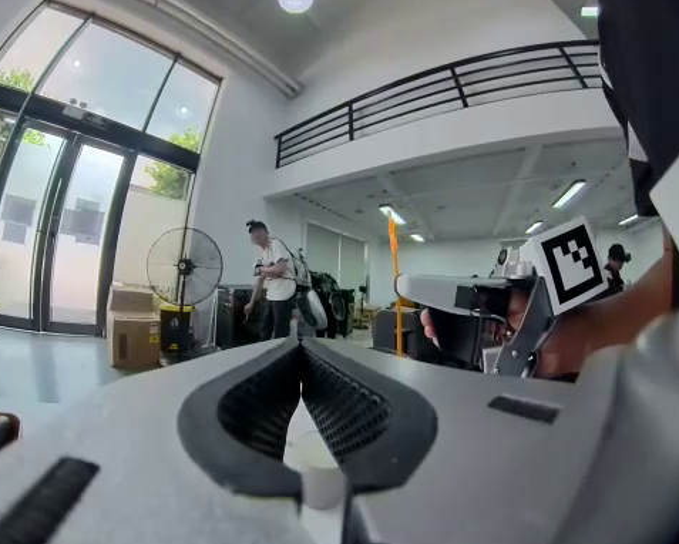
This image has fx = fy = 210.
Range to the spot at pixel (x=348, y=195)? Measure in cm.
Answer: 419.5
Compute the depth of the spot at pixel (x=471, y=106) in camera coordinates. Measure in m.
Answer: 1.948
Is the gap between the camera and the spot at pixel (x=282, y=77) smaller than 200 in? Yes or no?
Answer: yes
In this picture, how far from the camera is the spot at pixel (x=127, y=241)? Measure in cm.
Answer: 194.0
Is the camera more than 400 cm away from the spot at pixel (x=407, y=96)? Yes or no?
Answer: no
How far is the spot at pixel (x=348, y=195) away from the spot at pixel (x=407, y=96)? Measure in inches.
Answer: 85.1
